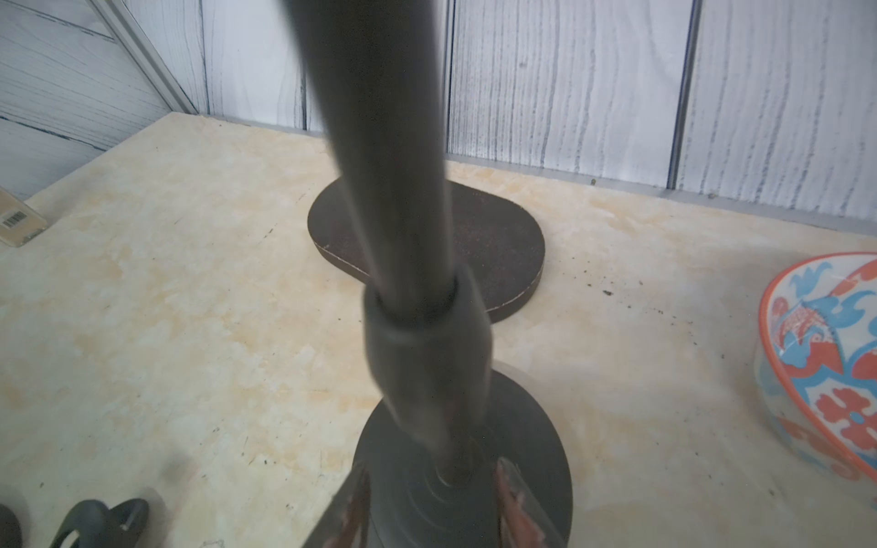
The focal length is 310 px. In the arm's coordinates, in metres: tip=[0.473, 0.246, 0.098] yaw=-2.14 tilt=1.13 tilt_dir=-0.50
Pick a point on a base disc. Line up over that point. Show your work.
Base disc: at (425, 512)
Where the gripper would land: (457, 501)
Gap right in the picture ≈ -0.014 m
Gap up in the picture ≈ -0.006 m
Picture right, in the arm's axes = (cos(yaw), sin(yaw)) = (cos(-2.14), sin(-2.14)) = (-0.539, -0.842)
Picture up, in the arm's axes = (-sin(yaw), cos(yaw)) = (0.842, -0.539)
Move = gap right * picture right + gap up * picture up = -0.014 * (-0.539, -0.842) + (-0.006) * (0.842, -0.539) = (0.002, 0.015) m
Target = tip + move = (0.473, 0.246) + (0.002, 0.015) = (0.475, 0.261) m
Length of the move = sqrt(0.002^2 + 0.015^2) = 0.015 m
Lined up before the move (within 0.02 m)? 0.015 < 0.02, so yes
